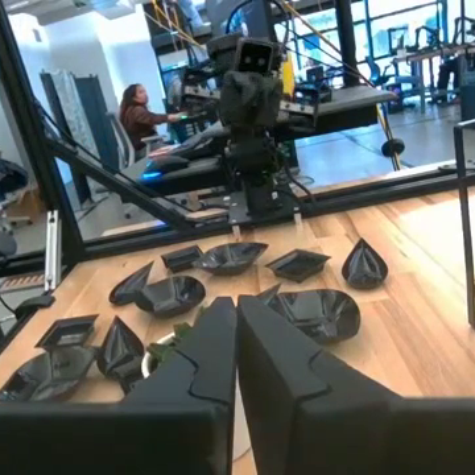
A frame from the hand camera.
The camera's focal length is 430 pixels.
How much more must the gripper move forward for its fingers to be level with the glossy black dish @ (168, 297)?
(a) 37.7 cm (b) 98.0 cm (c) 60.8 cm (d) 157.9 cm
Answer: (a) 37.7 cm
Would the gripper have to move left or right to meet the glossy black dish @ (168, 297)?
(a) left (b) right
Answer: (a) left
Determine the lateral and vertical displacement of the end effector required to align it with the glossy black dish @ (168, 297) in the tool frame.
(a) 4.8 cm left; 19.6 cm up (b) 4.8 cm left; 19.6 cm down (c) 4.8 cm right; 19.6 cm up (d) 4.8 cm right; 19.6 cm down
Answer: (b) 4.8 cm left; 19.6 cm down
